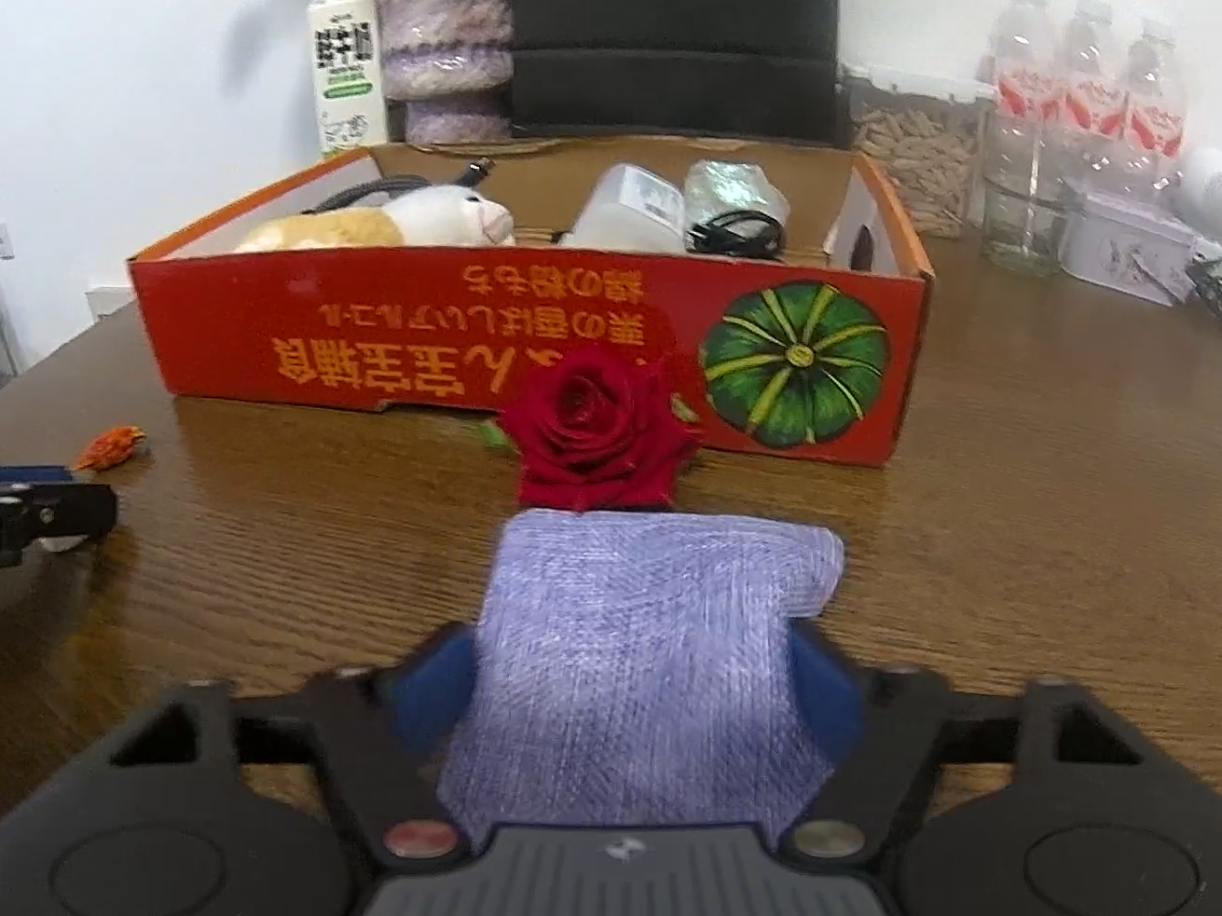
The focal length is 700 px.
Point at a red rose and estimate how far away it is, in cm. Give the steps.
Pixel: (599, 429)
Edge pixels: (502, 429), (692, 426)
Span in pixels = √((692 - 502)² + (429 - 426)²) = 190 px
Real span ≈ 5.7 cm
Distance from the camera = focal length · real span / span in pixels = 700 · 5.7 / 190 = 21.0 cm
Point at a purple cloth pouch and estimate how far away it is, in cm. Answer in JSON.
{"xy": [646, 638], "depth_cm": 14.5}
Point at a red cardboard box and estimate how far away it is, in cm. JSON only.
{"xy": [459, 349], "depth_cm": 23.6}
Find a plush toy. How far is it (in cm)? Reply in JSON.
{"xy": [404, 224], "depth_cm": 28.3}
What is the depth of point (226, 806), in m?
0.054
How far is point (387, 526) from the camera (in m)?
0.210
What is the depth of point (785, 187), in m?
0.387
